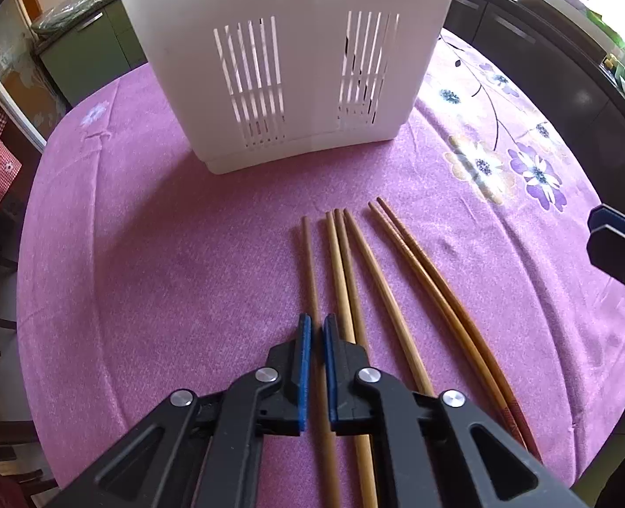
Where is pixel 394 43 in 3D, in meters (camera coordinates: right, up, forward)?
(0.038, 0.099, 0.094)

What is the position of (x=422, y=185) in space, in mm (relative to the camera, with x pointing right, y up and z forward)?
(70, 44, 159)

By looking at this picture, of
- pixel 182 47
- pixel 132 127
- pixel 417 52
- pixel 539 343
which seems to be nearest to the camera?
pixel 182 47

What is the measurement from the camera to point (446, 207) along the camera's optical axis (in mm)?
154

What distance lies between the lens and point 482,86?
0.21 m

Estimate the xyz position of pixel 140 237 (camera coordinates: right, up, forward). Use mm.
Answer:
(-109, 11, 147)

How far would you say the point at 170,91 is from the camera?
9.2 centimetres

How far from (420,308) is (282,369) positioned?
8.2 centimetres

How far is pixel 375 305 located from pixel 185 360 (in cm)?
10.4

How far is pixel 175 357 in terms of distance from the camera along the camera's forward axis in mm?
123

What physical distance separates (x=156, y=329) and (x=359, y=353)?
0.11 meters

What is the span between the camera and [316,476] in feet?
0.34

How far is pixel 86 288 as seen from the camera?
0.442 ft

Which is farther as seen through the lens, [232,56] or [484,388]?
[484,388]

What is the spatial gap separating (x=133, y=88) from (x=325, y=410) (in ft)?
1.15

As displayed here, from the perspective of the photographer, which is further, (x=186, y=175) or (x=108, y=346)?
(x=186, y=175)

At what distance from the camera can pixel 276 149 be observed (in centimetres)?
15.3

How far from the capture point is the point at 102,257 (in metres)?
0.14

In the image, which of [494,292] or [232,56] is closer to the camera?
[232,56]

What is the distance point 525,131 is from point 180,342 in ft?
1.11

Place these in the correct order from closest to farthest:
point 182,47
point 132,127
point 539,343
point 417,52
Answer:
1. point 182,47
2. point 417,52
3. point 539,343
4. point 132,127

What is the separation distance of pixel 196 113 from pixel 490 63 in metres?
0.38

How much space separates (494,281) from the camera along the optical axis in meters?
0.14
